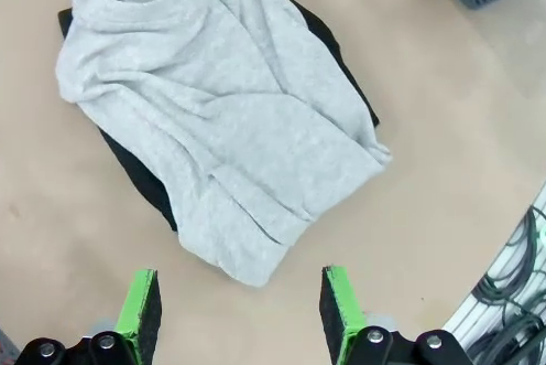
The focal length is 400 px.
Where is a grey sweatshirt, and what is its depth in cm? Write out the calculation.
Pixel: (221, 113)
Opposite edges: (131, 151), (312, 32)
Span in the image = sqrt((312 - 131)^2 + (151 - 32)^2) = 217 px
True span ≈ 17.6 cm
Depth = focal length * true span / span in the image = 400 * 17.6 / 217 = 32.4 cm
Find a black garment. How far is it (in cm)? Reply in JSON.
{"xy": [134, 172], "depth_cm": 31.8}
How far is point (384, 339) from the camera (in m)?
0.100
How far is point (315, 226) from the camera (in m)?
0.363
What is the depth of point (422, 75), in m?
0.378
